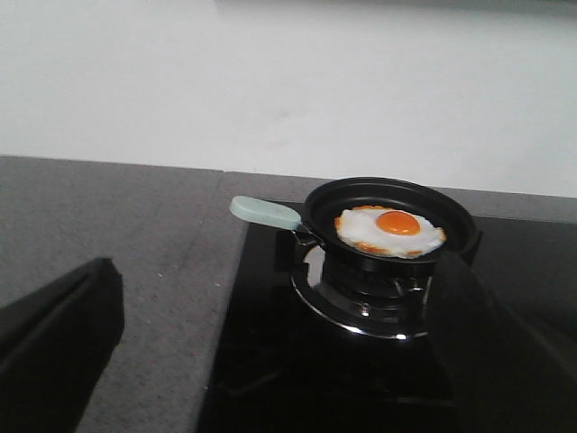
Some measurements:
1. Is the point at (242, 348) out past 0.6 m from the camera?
no
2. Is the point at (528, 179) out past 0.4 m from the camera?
yes
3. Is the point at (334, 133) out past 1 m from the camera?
no
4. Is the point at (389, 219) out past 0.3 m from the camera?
yes
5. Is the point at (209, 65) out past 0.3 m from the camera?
yes
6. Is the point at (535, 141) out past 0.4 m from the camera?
yes
